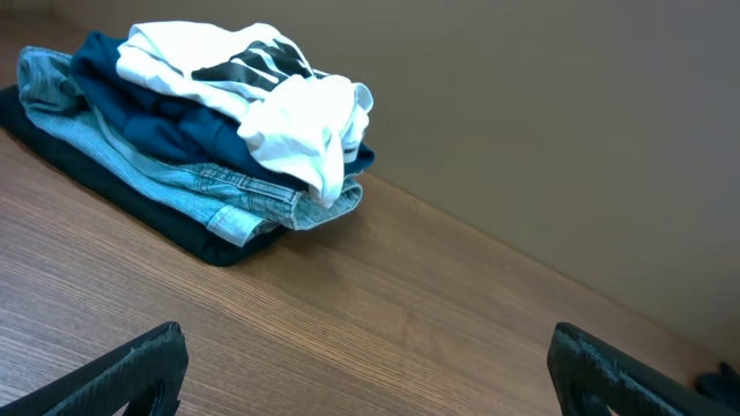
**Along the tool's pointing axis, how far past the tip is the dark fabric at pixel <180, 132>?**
245 mm along the approach axis.

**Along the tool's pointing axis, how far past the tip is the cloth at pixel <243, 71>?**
265 mm along the approach axis.

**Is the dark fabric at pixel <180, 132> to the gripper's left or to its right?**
The answer is left.

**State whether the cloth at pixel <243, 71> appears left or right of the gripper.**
My answer: left.

